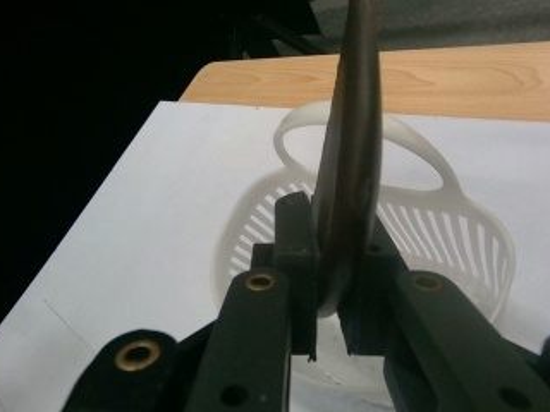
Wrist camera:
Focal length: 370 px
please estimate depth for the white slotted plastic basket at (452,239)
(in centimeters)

Depth: 18.3 cm.

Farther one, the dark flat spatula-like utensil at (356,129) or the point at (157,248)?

That's the point at (157,248).

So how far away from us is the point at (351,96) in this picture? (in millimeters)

I'd say 68 mm.

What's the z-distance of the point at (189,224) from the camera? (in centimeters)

Maybe 37.6 cm.

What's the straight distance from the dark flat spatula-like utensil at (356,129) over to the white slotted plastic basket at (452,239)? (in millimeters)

They're about 139 mm apart.

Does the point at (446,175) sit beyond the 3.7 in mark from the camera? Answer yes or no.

Yes

